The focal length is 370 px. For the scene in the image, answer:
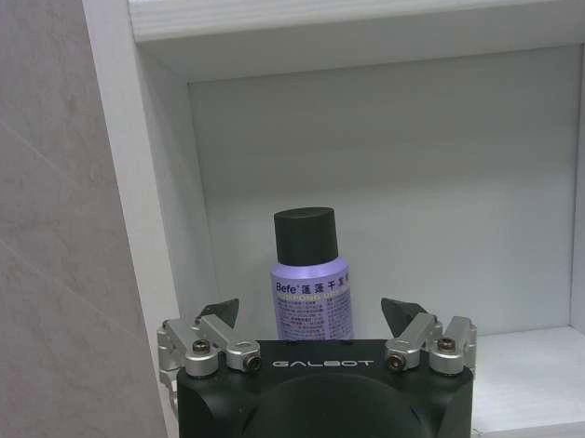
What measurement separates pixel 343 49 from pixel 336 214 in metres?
0.109

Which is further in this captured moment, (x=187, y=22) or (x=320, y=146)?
(x=320, y=146)

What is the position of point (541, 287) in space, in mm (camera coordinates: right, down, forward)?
(189, 52, 274)

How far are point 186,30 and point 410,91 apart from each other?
0.155 m

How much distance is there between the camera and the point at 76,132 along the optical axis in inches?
9.96

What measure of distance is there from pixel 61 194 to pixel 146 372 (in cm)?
15.0

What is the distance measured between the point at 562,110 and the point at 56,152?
35.3 centimetres

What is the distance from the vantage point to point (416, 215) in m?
0.263

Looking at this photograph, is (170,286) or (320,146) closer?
(170,286)

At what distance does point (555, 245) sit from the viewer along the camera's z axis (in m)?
0.268

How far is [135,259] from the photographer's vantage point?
165 millimetres

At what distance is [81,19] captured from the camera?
0.241 metres

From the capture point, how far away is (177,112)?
210 mm

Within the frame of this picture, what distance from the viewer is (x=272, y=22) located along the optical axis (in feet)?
0.497

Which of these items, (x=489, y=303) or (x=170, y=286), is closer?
(x=170, y=286)

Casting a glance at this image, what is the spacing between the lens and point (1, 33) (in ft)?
0.795

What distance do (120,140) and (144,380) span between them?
211 millimetres

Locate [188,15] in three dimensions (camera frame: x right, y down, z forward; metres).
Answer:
(-0.043, -0.084, 0.150)

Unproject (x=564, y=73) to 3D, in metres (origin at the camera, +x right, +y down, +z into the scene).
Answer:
(0.183, -0.099, 0.245)

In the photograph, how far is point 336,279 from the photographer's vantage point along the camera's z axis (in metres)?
0.194

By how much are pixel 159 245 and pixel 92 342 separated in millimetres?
170
